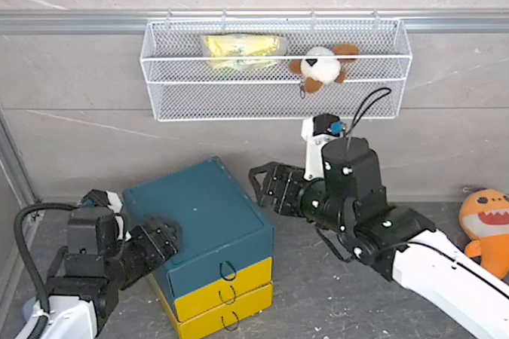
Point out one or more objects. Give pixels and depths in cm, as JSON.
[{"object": "yellow item in basket", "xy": [223, 52], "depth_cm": 85.5}, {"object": "brown white plush dog", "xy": [319, 67], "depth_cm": 87.2}]
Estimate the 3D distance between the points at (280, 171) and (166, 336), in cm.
43.0
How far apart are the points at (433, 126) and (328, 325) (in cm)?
46.3
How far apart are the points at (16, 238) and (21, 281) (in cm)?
48.8
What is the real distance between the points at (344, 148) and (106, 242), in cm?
32.4
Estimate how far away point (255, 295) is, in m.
0.984
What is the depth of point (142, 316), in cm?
105.0
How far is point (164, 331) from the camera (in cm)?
102.7
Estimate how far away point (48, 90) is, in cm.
105.8
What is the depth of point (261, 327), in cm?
103.1
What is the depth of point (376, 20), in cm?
91.7
